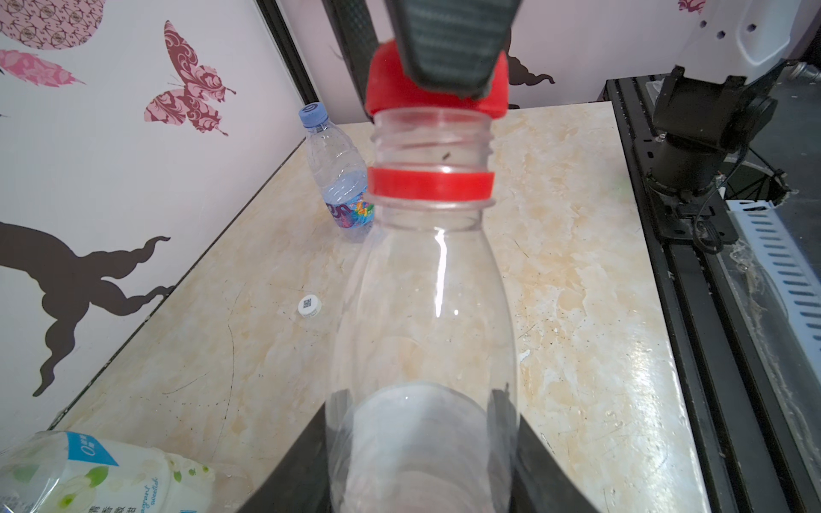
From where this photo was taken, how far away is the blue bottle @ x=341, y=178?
Maybe 38.9 cm.
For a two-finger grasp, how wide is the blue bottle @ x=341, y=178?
It's about 6.9 cm across.
